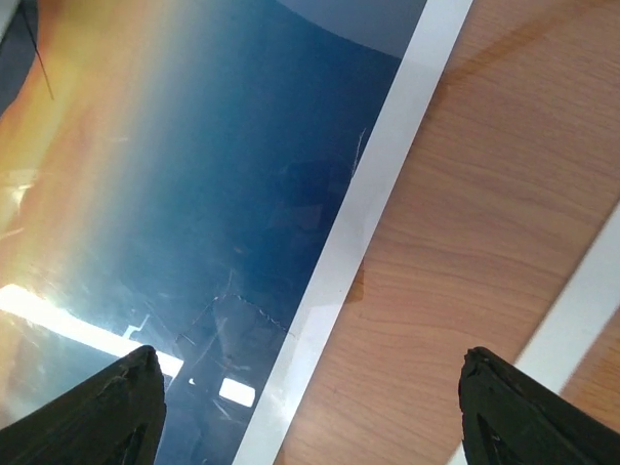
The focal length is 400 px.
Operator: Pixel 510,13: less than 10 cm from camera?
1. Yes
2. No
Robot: 2
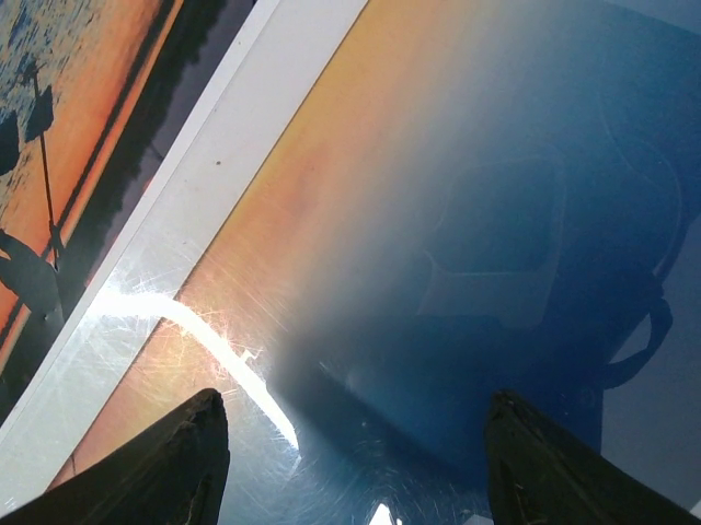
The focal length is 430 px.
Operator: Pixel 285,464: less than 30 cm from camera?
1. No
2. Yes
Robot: 2
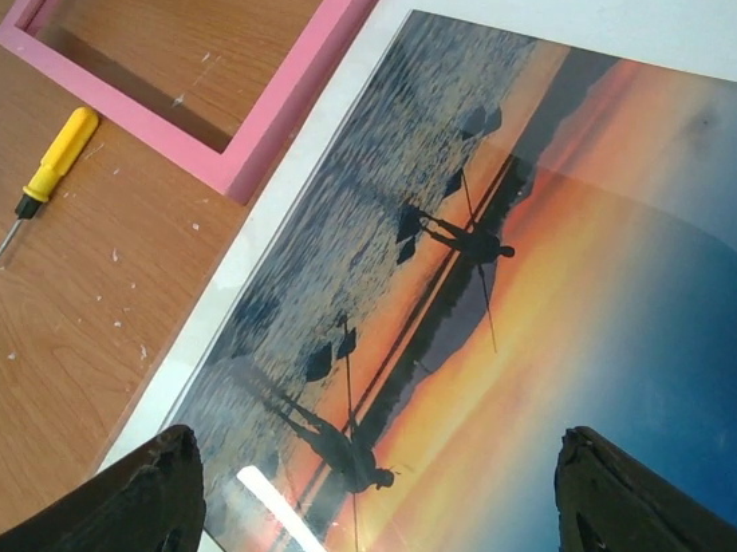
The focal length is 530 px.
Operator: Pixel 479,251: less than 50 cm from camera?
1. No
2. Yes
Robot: 2
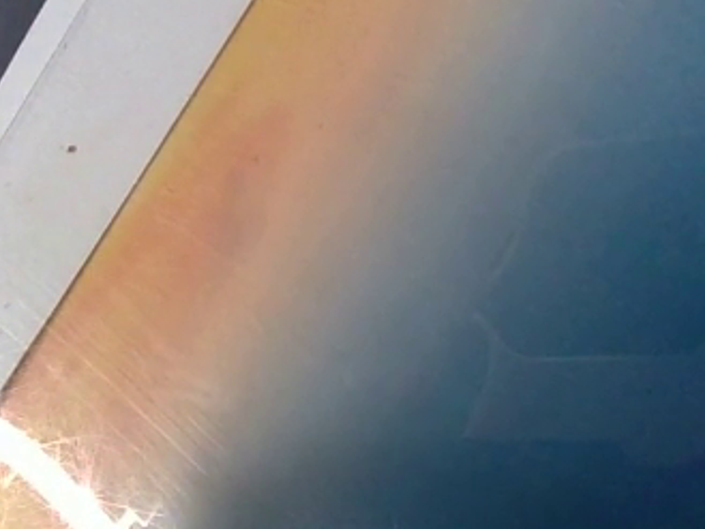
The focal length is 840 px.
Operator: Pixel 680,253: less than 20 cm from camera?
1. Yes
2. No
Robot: 1
